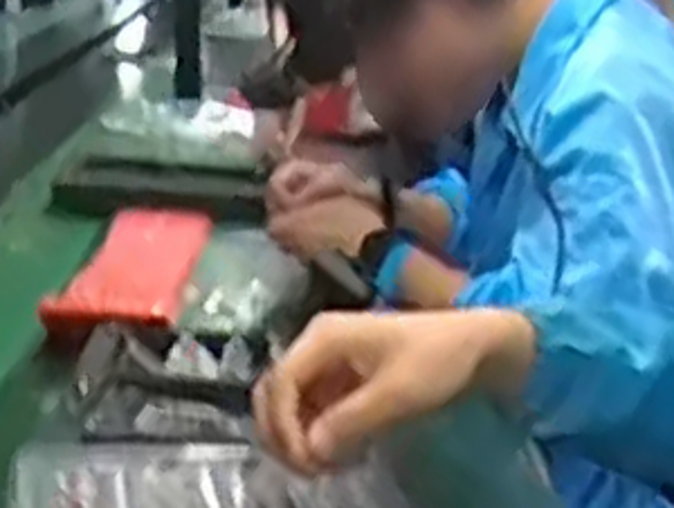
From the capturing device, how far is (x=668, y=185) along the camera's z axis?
1215 mm

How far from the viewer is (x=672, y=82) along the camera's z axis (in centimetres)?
120.9

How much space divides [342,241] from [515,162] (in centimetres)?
18.9

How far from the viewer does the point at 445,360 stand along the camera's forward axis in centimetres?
78.4

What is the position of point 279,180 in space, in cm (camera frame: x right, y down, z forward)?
(-5.9, -7.6, 148.7)

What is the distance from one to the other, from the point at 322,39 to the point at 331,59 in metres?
0.022

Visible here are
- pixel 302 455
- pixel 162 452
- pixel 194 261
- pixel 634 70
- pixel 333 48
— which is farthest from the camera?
pixel 194 261

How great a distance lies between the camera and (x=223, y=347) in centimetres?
115.6

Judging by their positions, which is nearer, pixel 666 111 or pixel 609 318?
pixel 609 318

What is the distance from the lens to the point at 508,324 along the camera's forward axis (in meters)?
0.857

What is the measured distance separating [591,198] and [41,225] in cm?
72.6

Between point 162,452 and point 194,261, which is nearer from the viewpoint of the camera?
point 162,452

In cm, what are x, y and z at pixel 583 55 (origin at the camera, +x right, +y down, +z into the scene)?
(20.7, -16.7, 118.9)

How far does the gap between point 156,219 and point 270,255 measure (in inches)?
5.65

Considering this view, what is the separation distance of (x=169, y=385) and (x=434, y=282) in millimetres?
299

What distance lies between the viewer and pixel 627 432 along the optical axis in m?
0.960

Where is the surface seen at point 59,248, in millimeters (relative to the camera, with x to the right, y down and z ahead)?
(-313, -7, 1639)

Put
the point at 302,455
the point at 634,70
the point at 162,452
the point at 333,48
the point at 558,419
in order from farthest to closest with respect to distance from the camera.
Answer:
the point at 333,48 > the point at 634,70 > the point at 558,419 > the point at 162,452 > the point at 302,455

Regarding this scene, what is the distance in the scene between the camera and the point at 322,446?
828 mm

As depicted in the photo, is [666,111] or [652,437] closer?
[652,437]

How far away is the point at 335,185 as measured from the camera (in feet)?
4.847

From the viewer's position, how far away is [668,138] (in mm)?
1229
